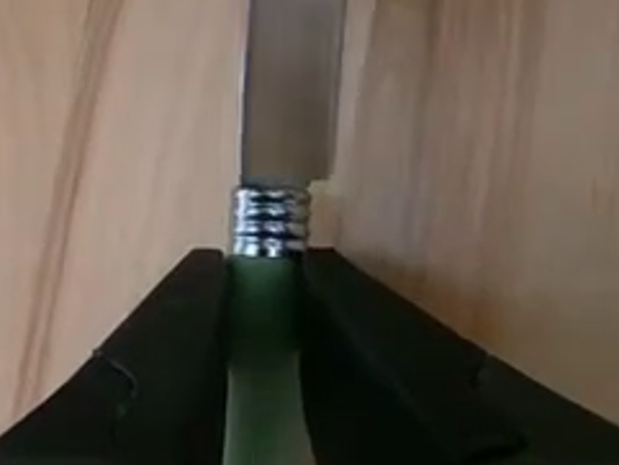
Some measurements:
How much distance separates the camera from the green-handled knife near (283, 173) (centimeters)?
10.6 centimeters
How far from the point at (574, 263) is the green-handled knife near (283, 173) (centimeters)?
3.6 centimeters
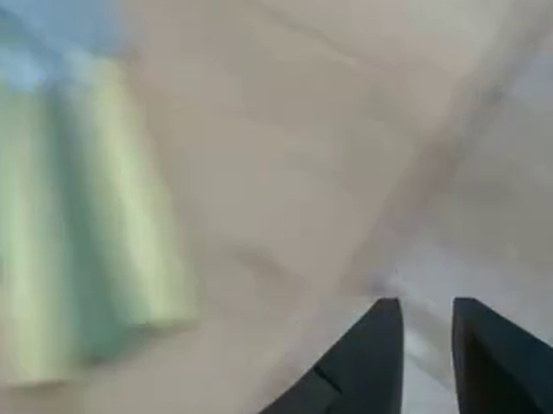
How much distance separates the camera from the point at (264, 305) (centimeters)?
21.6 centimeters
How far from the point at (482, 99) is the point at (122, 364) (centimeters)?
19.0 centimeters
